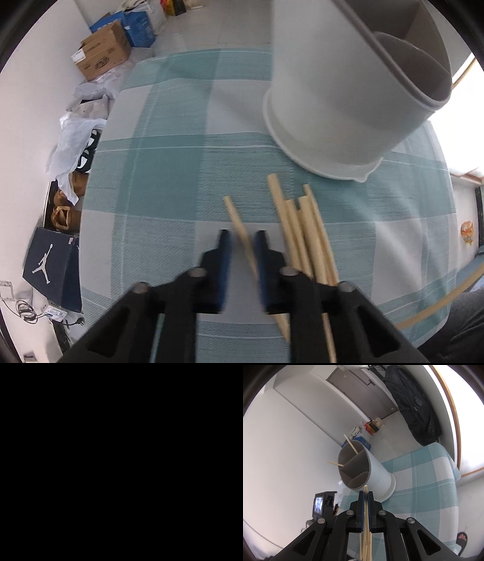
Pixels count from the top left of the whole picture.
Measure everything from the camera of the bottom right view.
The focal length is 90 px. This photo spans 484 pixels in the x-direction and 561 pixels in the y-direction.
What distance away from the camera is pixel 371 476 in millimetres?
213

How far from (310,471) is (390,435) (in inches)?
51.46

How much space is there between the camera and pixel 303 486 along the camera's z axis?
883mm

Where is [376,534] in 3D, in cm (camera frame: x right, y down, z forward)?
(2.6, 18.0, 20.9)

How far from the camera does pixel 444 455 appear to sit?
0.201 metres

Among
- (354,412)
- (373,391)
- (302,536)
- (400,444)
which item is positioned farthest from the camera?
(354,412)

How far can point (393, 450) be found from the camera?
1.114m

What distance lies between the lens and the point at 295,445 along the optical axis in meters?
0.896

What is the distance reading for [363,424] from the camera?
83.25 inches

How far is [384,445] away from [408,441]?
1.333 feet

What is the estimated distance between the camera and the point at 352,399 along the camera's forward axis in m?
1.959

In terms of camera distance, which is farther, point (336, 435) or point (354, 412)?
point (354, 412)

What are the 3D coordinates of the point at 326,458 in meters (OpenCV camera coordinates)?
(-0.561, -0.152, 1.215)

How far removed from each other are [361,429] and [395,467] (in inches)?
55.12

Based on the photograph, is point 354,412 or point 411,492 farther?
point 354,412

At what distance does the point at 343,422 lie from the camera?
5.569ft

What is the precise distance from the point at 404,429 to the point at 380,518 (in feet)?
4.699
